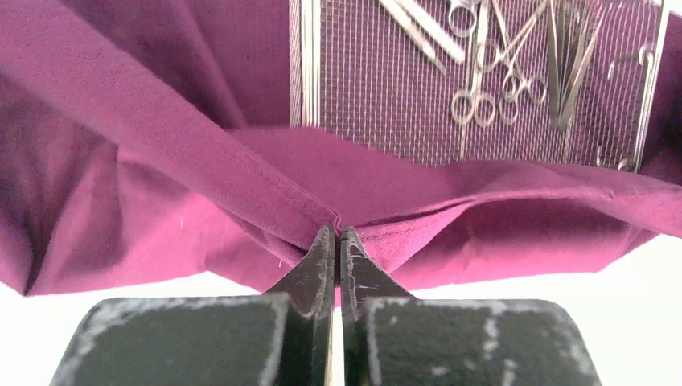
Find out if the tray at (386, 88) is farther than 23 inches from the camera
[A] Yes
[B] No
B
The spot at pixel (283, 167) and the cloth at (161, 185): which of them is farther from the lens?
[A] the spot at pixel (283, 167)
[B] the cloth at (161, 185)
A
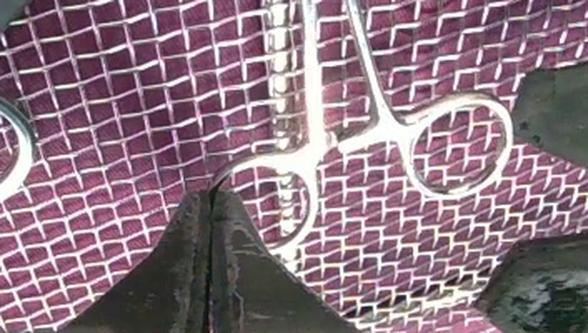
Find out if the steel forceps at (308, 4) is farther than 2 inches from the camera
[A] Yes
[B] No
A
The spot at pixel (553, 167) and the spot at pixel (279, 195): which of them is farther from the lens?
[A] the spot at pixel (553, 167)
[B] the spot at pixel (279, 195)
A
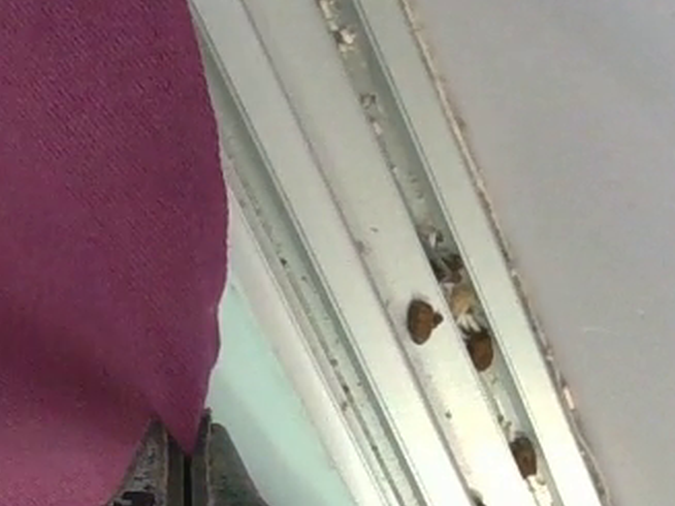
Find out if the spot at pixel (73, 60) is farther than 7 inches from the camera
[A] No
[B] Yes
A
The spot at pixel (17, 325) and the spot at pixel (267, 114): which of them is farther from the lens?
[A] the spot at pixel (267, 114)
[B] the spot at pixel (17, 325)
A
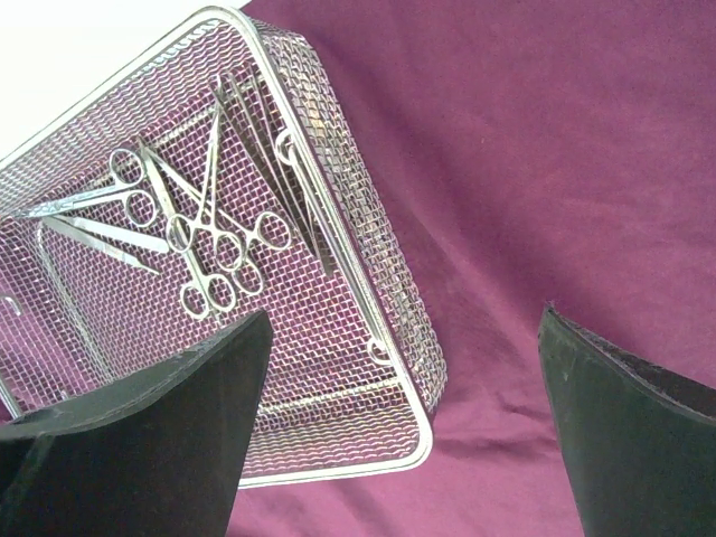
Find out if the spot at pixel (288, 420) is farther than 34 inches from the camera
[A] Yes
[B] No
B
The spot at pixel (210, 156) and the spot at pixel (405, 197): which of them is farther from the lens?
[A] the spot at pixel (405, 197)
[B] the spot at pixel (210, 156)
B
